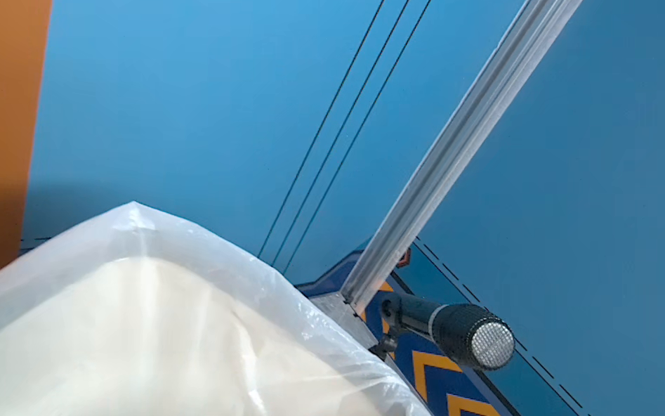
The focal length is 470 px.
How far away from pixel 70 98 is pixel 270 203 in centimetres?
29.5

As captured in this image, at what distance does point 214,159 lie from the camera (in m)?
0.506

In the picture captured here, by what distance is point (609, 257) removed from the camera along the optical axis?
2.156 feet

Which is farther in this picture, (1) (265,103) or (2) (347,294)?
(2) (347,294)

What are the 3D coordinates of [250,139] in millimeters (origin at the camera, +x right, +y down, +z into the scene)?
(-95, -71, 523)

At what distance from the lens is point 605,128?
65.9 centimetres

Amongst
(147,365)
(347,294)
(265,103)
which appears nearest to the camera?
(147,365)

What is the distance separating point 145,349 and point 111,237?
0.335 ft

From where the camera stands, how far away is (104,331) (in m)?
0.296

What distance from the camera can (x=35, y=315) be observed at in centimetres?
23.5

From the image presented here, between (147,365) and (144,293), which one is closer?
(144,293)

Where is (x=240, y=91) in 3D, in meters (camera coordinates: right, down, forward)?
(-0.096, -0.109, 0.473)

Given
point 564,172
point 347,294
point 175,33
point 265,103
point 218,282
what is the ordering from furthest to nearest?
point 347,294
point 564,172
point 265,103
point 175,33
point 218,282

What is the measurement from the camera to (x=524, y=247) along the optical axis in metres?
0.724

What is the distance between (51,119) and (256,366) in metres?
0.251

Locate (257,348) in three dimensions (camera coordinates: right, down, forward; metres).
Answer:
(-0.053, 0.090, 0.316)

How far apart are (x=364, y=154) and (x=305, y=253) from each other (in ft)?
0.580

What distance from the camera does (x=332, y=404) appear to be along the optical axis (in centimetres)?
31.0

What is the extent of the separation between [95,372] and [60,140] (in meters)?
0.190

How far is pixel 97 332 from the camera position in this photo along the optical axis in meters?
0.290

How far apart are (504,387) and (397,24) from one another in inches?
20.25

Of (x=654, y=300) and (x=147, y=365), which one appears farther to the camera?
(x=654, y=300)

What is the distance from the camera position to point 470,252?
77.6cm
